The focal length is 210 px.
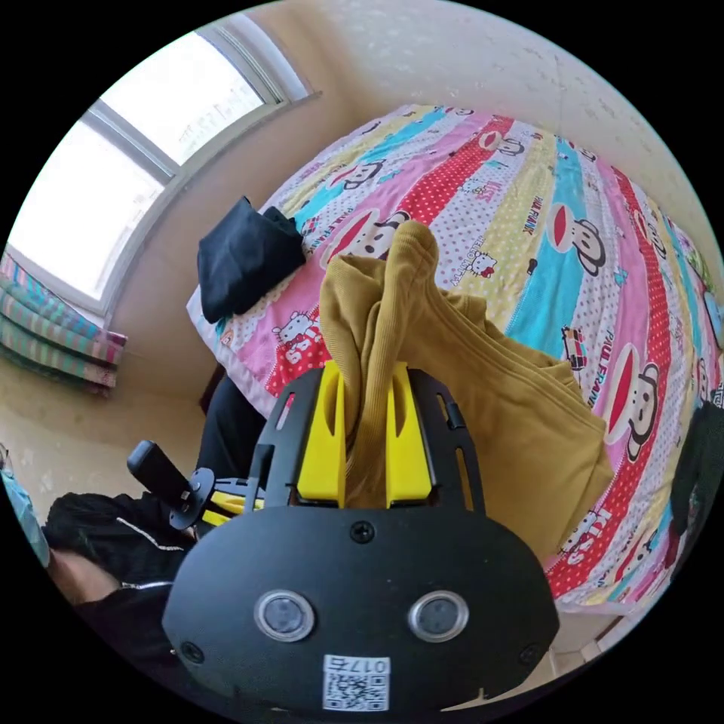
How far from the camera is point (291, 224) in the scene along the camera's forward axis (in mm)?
476

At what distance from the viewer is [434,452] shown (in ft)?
0.228

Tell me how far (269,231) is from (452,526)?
53.4 cm

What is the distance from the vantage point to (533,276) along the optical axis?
0.277m

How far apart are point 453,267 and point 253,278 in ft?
1.368

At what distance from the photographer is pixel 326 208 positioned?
0.493 meters

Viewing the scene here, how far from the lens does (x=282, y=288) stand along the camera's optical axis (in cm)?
45.5

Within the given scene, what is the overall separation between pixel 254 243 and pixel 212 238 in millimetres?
268

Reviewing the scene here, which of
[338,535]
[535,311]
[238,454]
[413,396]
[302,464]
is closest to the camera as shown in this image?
[338,535]

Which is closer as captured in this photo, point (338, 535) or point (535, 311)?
point (338, 535)

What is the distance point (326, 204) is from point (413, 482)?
2.269 feet

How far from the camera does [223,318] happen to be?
18.93 inches

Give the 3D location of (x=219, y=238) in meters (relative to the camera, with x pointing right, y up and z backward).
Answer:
(-0.418, 0.382, -0.463)

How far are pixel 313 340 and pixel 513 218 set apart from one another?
1.637ft

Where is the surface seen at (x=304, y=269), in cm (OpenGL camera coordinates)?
(-13.4, 23.2, -44.9)

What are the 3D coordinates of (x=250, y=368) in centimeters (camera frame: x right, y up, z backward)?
(-22.9, 0.2, -40.0)

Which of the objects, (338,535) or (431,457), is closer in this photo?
(338,535)

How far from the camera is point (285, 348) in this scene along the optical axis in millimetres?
382

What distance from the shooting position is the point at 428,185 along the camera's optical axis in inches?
15.57

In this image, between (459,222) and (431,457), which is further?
(459,222)

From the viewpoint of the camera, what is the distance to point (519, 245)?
0.298 meters

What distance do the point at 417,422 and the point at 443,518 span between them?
1.55 inches

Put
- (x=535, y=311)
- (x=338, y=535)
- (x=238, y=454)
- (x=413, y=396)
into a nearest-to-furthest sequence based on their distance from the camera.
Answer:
(x=338, y=535), (x=413, y=396), (x=535, y=311), (x=238, y=454)
